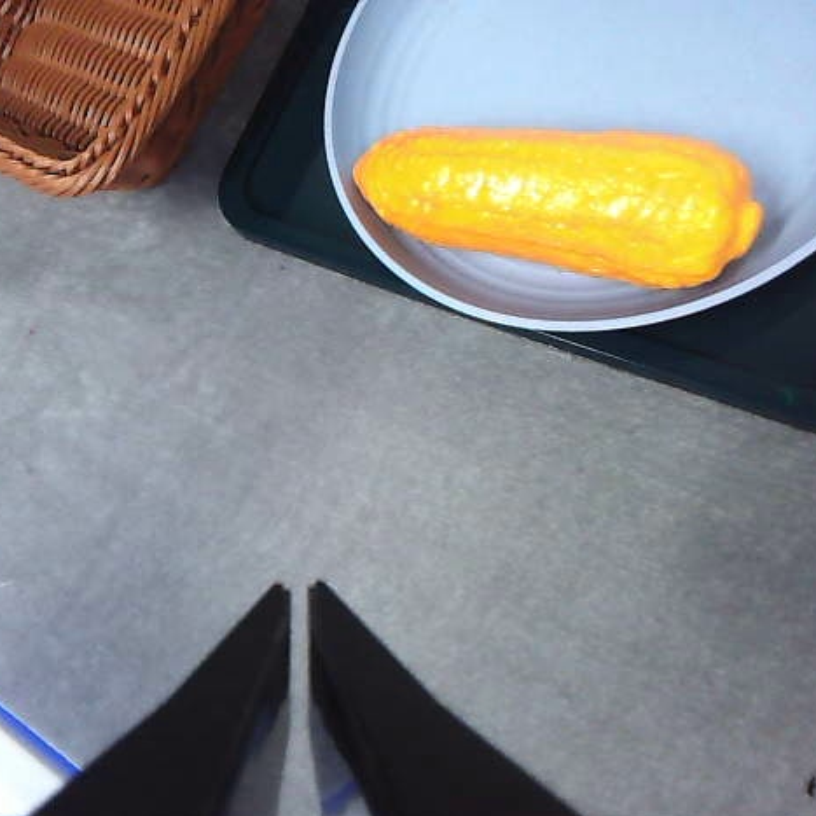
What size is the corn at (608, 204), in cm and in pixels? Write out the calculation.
Physical size ≈ 13.6 cm
Edge pixels: (355, 176), (761, 221)
Size in pixels = √((761 − 355)² + (221 − 176)²) = 408 px
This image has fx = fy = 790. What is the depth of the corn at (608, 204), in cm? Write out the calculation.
Distance = focal length × physical size / size in pixels = 790 × 13.6 / 408 = 26.3 cm
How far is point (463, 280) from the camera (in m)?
0.293
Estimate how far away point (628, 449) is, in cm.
26.8
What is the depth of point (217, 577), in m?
0.314
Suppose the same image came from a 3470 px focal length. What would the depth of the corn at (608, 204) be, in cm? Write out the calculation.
Distance = focal length × physical size / size in pixels = 3470 × 13.6 / 408 = 115.7 cm
